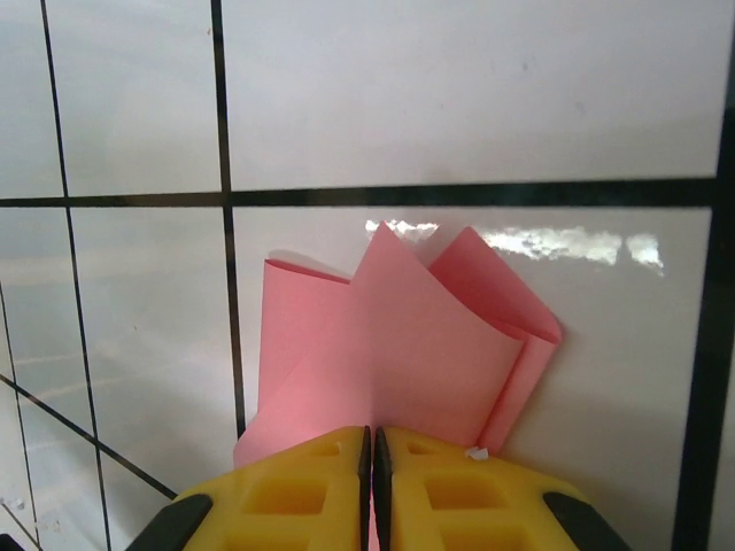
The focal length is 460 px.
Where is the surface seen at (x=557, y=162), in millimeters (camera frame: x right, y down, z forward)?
(28, -17, 66)

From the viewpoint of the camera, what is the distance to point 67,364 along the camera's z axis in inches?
7.75

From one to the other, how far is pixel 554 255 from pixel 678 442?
3.1cm

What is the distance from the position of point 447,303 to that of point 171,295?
9.2 cm

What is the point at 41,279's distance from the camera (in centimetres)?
20.0

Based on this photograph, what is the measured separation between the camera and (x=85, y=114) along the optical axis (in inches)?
6.02

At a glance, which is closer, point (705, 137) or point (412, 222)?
point (705, 137)

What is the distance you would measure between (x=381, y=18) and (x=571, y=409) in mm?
73

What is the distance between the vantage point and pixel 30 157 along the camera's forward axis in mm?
188

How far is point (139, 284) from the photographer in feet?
0.48

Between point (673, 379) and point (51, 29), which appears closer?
point (673, 379)

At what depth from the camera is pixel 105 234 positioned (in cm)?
15.7

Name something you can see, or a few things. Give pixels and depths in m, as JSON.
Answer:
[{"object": "folded layers", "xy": [391, 356], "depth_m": 0.088}]

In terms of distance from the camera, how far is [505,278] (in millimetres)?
74

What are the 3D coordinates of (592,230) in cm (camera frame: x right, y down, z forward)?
(3.2, -0.7, 6.5)

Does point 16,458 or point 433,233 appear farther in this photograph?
point 16,458

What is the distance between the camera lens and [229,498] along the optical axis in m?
0.06
